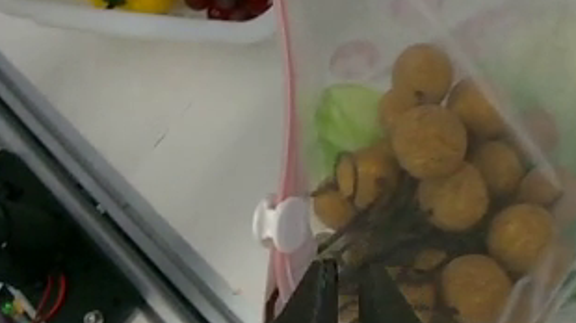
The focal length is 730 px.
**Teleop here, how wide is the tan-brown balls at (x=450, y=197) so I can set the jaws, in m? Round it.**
0.02 m

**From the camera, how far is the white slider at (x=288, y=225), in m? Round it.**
0.20 m

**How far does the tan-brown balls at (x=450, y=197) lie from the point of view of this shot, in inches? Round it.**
10 in

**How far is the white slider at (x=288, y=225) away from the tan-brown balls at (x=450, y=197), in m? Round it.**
0.07 m

